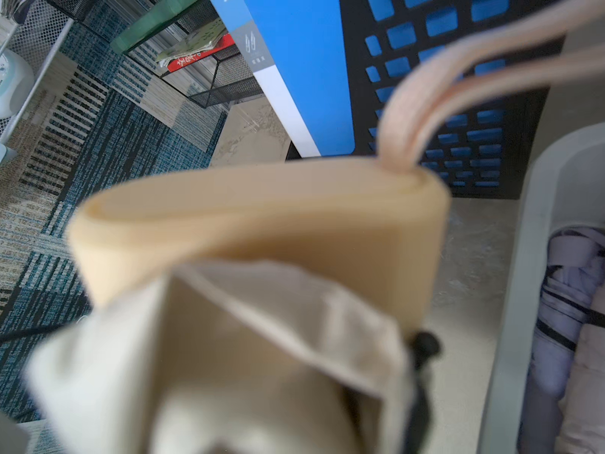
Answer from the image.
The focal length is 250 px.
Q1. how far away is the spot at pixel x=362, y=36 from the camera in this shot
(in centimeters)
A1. Approximately 16.2cm.

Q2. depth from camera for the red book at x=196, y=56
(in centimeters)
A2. Approximately 38.0cm.

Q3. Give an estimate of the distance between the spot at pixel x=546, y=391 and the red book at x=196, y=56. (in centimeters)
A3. Approximately 51.9cm.

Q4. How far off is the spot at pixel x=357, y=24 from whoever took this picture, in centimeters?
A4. Approximately 15.6cm.

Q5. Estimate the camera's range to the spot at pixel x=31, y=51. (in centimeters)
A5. Approximately 36.8cm.

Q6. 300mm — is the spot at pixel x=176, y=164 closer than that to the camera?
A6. No.

